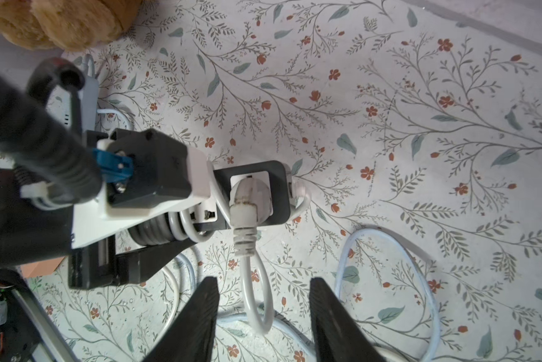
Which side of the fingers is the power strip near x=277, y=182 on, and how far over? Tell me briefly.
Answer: Best guess: 0.4in right.
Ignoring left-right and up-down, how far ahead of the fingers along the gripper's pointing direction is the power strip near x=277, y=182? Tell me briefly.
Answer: Looks like 3.1in.
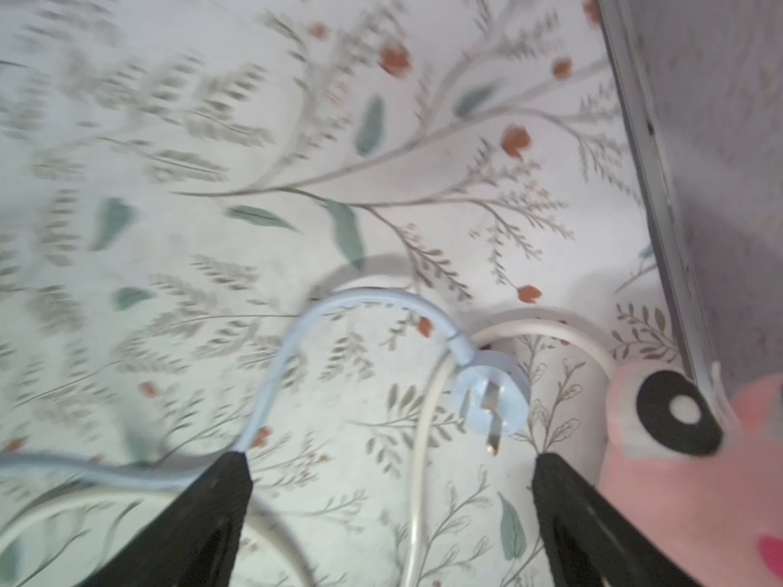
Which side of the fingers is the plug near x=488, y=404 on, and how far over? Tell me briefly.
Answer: Best guess: 1.8in right.
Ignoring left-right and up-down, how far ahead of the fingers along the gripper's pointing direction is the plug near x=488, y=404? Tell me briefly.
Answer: Looks like 2.3in.
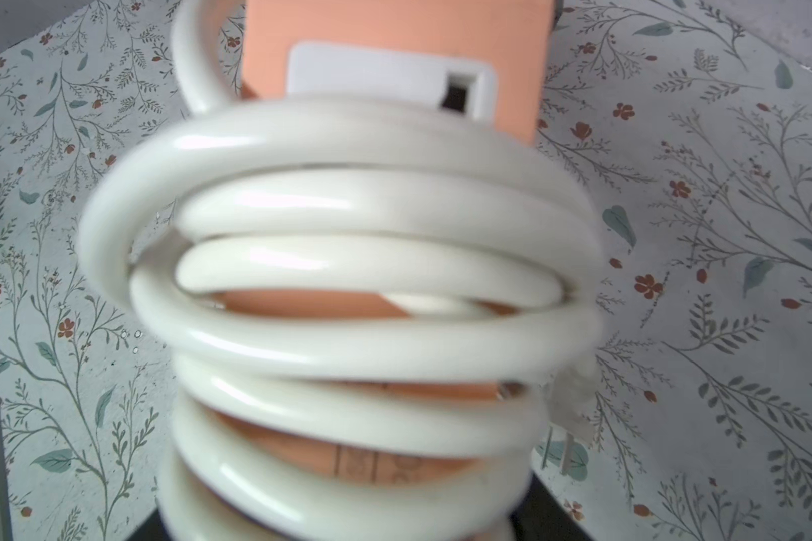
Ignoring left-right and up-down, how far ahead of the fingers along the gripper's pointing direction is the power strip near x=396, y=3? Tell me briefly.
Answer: Looks like 0.3in.
